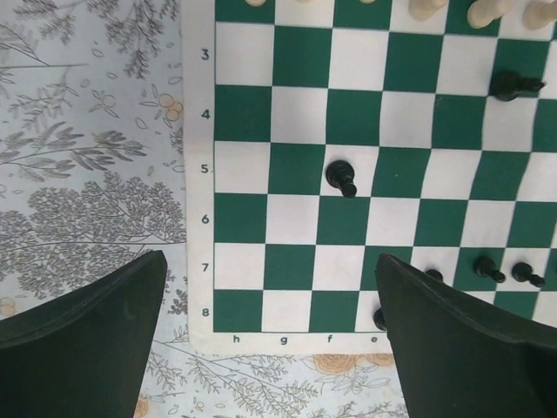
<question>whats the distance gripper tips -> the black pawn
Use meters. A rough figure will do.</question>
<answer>Approx. 0.12 meters.</answer>
